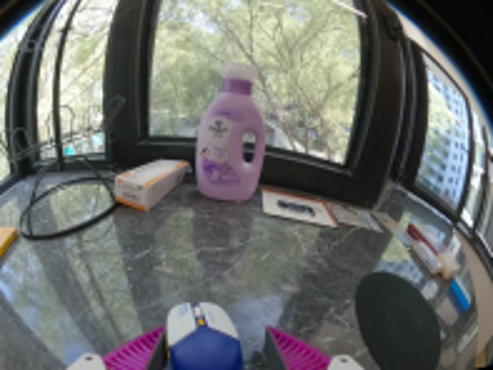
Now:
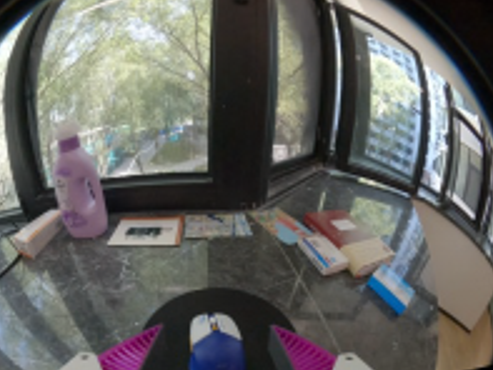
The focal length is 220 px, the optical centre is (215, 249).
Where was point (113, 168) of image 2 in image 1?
hidden
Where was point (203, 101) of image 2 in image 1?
[352, 101]
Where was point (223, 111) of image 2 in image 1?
[376, 118]
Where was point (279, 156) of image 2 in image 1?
hidden
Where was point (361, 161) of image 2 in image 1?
[422, 184]
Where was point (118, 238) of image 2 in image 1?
[273, 208]
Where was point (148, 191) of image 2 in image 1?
[294, 167]
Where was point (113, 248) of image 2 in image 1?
[271, 218]
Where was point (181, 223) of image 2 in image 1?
[326, 207]
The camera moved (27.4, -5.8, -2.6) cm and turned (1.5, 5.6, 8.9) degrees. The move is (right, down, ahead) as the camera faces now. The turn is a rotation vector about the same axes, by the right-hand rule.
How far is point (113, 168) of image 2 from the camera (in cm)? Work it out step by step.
Match in image 1: hidden, so can't triangulate
Estimated depth ~ 51.9 cm
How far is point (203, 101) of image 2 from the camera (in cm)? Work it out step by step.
Match in image 1: (352, 101)
Lens distortion: too large to triangulate
Estimated depth ~ 43.2 cm
